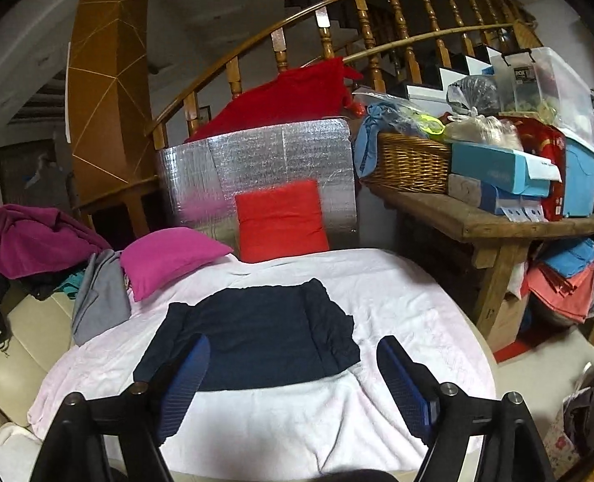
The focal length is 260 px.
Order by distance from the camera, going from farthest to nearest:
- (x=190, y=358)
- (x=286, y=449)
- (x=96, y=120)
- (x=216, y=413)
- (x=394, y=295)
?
(x=96, y=120) → (x=394, y=295) → (x=216, y=413) → (x=286, y=449) → (x=190, y=358)

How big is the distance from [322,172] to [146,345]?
1.048 metres

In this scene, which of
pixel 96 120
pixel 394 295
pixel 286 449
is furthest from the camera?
pixel 96 120

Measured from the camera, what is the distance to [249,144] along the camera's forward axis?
3.801 feet

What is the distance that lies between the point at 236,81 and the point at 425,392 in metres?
1.408

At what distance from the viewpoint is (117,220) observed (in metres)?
1.031

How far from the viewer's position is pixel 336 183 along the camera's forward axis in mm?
1229

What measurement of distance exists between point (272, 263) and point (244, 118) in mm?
720

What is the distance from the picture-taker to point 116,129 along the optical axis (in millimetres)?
887

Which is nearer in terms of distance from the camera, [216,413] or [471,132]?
[216,413]

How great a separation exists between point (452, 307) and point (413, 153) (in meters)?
0.517

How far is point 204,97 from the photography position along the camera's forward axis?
385.7cm

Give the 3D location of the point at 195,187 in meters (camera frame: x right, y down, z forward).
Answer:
(-0.523, -0.288, 1.221)

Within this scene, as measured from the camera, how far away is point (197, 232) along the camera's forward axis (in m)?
0.952

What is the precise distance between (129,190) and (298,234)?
2.720 ft

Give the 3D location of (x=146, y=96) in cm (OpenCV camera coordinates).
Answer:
(-85.5, -86.5, 110.8)

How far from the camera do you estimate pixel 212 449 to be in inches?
12.13

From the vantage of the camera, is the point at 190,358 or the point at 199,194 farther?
the point at 199,194

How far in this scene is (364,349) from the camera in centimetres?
51.0

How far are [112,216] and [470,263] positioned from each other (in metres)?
1.603

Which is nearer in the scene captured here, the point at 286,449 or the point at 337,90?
the point at 286,449

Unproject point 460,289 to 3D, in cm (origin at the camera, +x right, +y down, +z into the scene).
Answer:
(63.5, 17.2, 82.4)

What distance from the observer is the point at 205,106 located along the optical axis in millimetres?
3948
